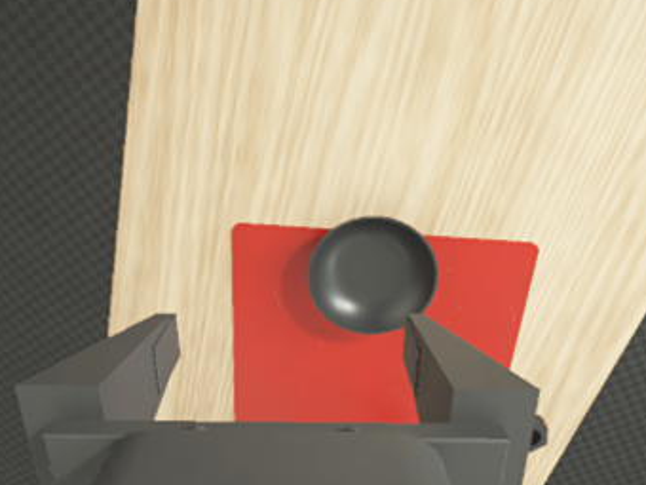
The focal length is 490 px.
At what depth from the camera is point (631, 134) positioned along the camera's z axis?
43.3cm

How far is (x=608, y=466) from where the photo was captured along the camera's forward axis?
155.5cm

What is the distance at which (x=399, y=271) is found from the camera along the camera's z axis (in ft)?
1.577

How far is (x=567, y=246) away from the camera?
471 millimetres

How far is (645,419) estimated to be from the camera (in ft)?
4.870

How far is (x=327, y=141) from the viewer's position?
1.461 feet

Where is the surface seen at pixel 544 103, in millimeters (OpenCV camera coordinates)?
(188, -117, 427)

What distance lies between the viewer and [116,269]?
1.641ft

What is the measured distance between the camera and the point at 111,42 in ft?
3.841

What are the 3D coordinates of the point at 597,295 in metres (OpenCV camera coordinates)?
(0.270, 0.053, 0.487)
